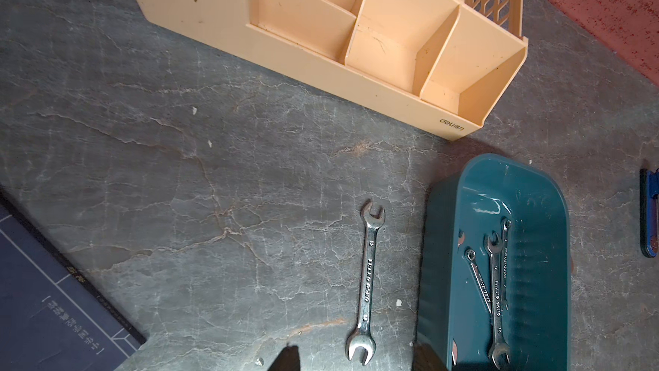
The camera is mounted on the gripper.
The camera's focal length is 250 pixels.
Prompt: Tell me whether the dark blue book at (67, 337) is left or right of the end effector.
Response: Left

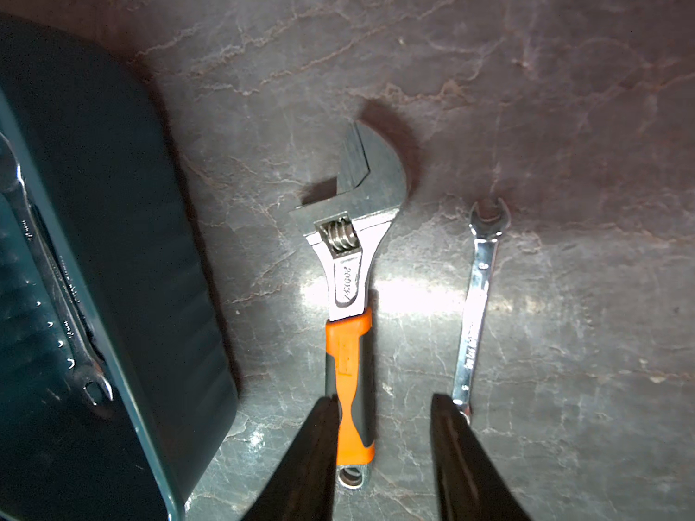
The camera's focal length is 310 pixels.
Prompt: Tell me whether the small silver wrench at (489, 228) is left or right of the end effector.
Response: Right

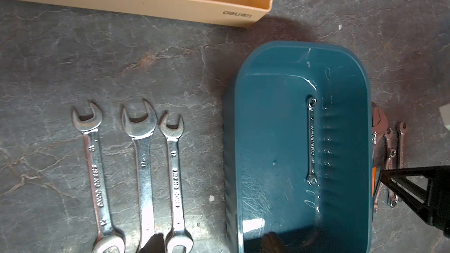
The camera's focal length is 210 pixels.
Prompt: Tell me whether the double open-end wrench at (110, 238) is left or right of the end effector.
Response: Left

